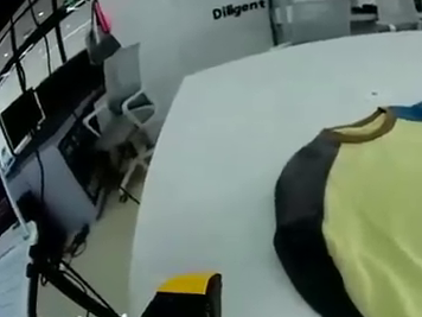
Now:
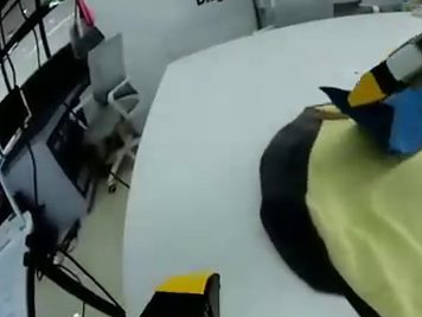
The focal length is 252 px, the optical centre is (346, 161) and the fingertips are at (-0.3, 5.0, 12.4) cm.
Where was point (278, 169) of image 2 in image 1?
[294, 194]
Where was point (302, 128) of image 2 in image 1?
[320, 151]
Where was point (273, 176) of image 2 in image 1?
[288, 201]
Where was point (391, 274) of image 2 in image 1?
[410, 309]
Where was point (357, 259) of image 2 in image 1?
[374, 291]
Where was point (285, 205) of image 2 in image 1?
[299, 232]
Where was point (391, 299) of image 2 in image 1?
out of view
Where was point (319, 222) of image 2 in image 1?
[335, 251]
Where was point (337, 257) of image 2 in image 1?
[353, 288]
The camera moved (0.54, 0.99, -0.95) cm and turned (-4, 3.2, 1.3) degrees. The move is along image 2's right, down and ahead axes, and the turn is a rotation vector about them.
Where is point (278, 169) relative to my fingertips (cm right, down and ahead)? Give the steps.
Same point in image 1: (294, 194)
Lens distortion: small
Without the rotation = (294, 194) rotated by (4, -3.2, -1.3) degrees = (280, 178)
Shift in y = 178 - 169 = 9 px, too small to triangulate
Depth by eye ≈ 28.3 cm
Right of the camera ≈ -7.9 cm
Down from the camera ≈ 0.9 cm
Offset = (right, down, depth) - fingertips = (-7.9, 0.9, 28.3) - (-0.3, 5.0, 12.4) = (-7.6, -4.1, 15.9) cm
Between the fingers? no
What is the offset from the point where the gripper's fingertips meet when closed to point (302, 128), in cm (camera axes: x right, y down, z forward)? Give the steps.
Same point in image 1: (320, 151)
Lens distortion: small
Without the rotation = (320, 151) rotated by (4, -3.2, -1.3) degrees = (305, 134)
Shift in y = 134 - 128 = 6 px, too small to triangulate
Depth by eye ≈ 36.3 cm
Right of the camera = (x - centre x) * depth / focal length = (302 - 346) * 36.3 / 252 = -6.3 cm
Down from the camera = (y - centre y) * depth / focal length = (128 - 161) * 36.3 / 252 = -4.8 cm
Offset = (right, down, depth) - fingertips = (-6.3, -4.8, 36.3) - (-0.3, 5.0, 12.4) = (-6.0, -9.8, 23.9) cm
Between the fingers? no
